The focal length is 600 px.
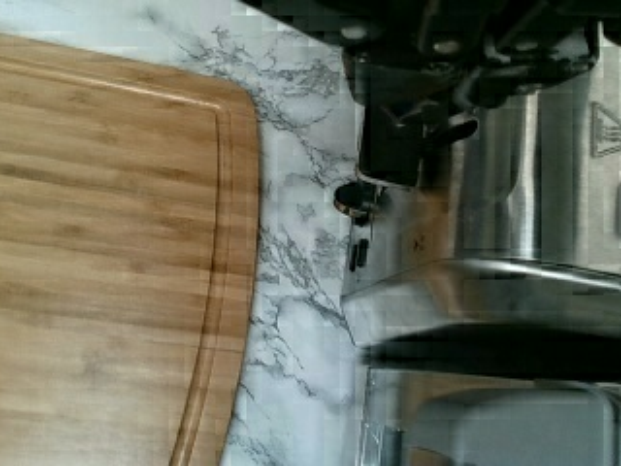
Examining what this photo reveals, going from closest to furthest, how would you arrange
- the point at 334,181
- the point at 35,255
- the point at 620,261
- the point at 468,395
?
the point at 468,395, the point at 620,261, the point at 35,255, the point at 334,181

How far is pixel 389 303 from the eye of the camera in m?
0.284

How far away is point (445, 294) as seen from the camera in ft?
0.776

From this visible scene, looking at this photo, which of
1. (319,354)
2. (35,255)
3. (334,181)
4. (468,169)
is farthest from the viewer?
(334,181)

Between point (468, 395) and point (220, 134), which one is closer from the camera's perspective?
point (468, 395)

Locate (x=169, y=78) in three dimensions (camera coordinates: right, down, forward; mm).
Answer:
(-88, -97, 375)

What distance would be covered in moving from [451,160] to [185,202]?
176mm

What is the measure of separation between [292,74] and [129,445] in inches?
10.05

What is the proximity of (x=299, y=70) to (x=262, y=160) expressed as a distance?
0.235 ft

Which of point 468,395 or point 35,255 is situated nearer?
point 468,395

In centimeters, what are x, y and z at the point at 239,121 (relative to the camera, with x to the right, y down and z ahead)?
(-4.5, -7.1, 37.7)

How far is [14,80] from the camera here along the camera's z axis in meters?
0.356

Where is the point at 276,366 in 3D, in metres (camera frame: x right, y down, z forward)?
(-0.021, 0.081, 0.368)

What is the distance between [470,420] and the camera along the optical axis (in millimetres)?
158

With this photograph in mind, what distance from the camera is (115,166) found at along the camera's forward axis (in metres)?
0.357

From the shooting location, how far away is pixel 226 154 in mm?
374

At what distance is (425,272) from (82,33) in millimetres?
286

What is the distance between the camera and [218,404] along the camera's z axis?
338mm

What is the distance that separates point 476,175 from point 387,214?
73 mm

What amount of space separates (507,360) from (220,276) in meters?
0.176

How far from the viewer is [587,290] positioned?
21.4 centimetres

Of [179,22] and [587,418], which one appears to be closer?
[587,418]

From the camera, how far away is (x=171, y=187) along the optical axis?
1.183ft
